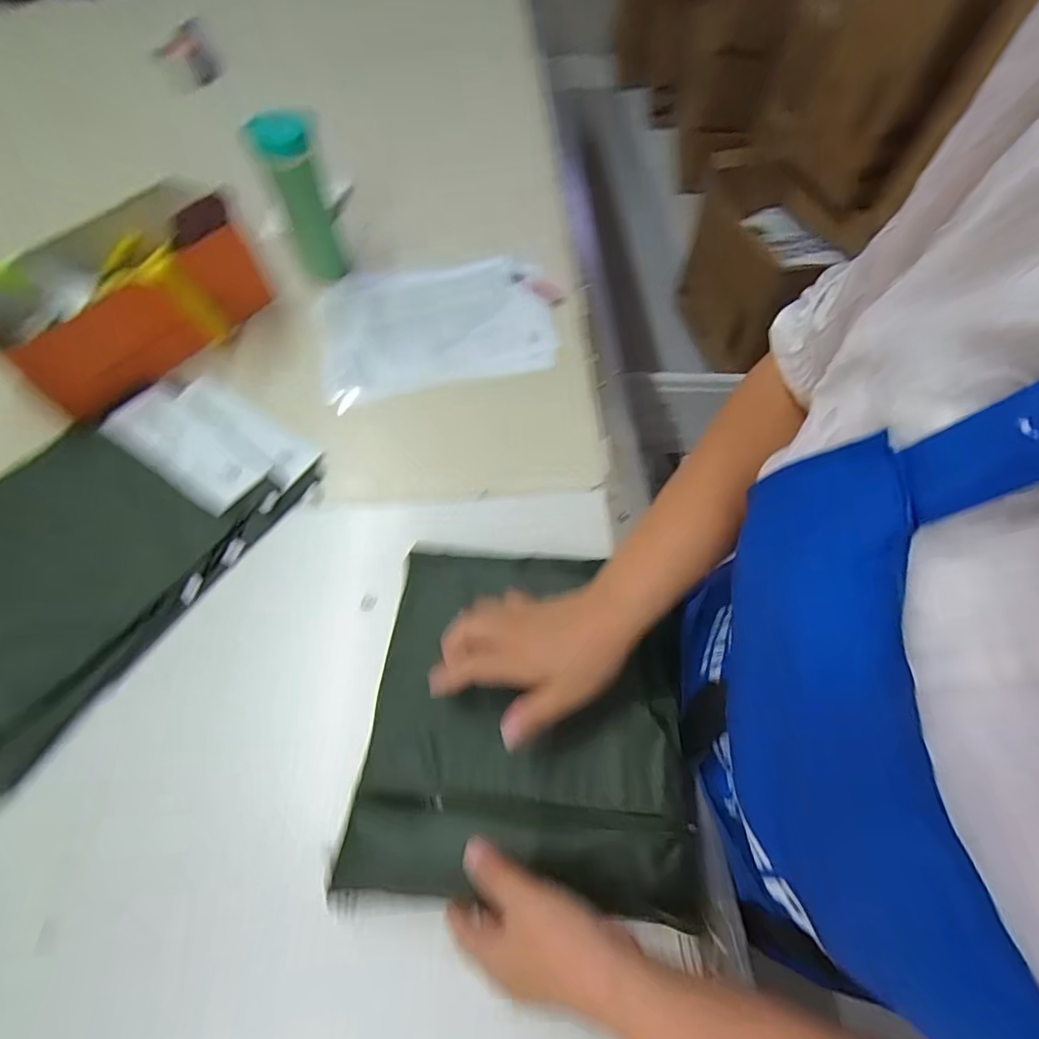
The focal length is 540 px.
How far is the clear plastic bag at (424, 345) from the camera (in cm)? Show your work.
Edges: (320, 348), (560, 298)
Real size ≈ 32.3 cm
Size in the image = √((560 - 320)² + (348 - 298)²) = 245 px
Distance = focal length × real size / size in the image = 540 × 32.3 / 245 = 71.2 cm
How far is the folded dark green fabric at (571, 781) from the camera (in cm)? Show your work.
Edges: (467, 553), (467, 898)
Real size ≈ 27.3 cm
Size in the image = 898 - 553 = 345 px
Distance = focal length × real size / size in the image = 540 × 27.3 / 345 = 42.7 cm
